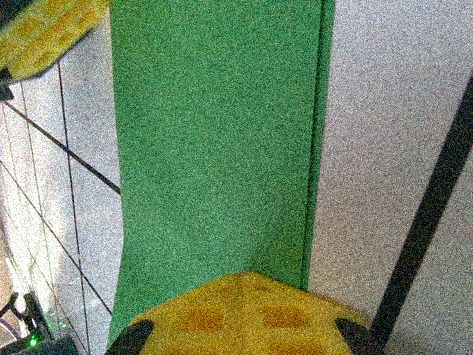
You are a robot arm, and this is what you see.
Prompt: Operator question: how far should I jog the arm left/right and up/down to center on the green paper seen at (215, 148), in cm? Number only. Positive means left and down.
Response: [+0.8, -4.2]

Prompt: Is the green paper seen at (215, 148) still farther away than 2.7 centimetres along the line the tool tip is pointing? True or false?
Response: False.

